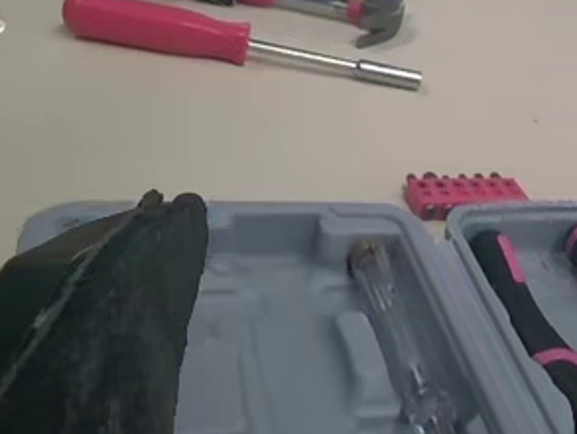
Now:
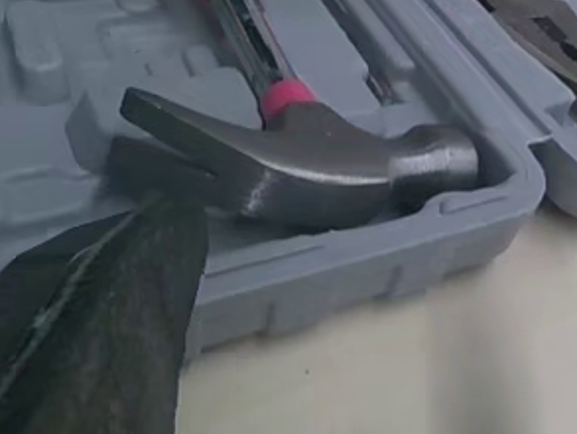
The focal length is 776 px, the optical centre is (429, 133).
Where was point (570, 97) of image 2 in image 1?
out of view
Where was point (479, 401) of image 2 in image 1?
out of view
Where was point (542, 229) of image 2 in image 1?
out of view
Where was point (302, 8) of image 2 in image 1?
out of view
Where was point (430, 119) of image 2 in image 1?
out of view
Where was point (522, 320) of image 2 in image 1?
out of view
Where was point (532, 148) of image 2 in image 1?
out of view
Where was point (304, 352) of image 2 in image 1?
out of view
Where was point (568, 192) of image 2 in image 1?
out of view
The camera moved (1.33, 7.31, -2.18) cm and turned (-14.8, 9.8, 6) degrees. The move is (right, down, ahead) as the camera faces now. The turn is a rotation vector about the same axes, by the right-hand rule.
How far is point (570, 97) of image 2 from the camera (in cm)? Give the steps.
Same point in image 1: out of view, so can't triangulate
Depth by eye ≈ 20.3 cm
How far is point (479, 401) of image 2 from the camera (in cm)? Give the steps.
Same point in image 1: out of view, so can't triangulate
Depth by eye ≈ 15.0 cm
